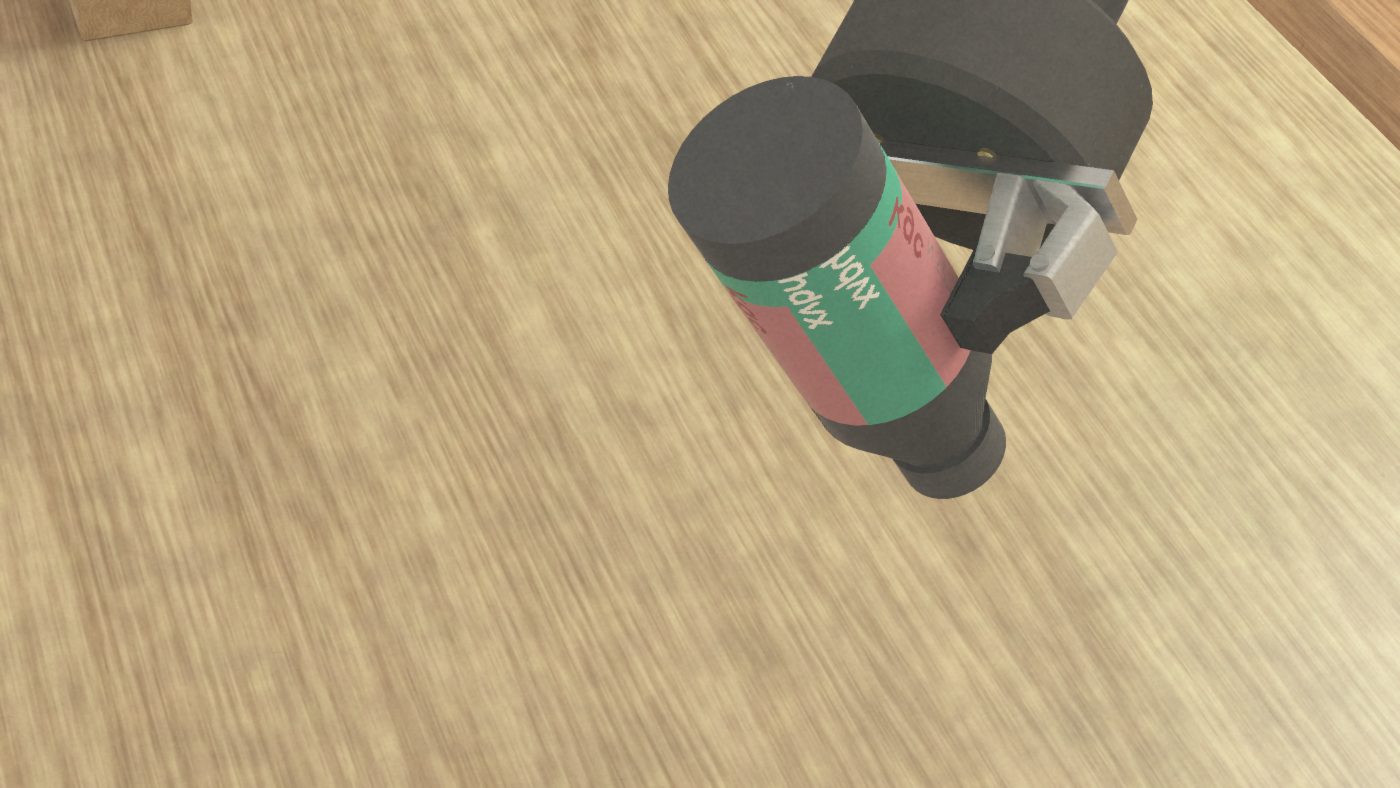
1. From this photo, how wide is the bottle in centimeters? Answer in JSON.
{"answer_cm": 4.9}
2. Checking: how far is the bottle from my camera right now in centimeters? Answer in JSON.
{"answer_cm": 57.6}
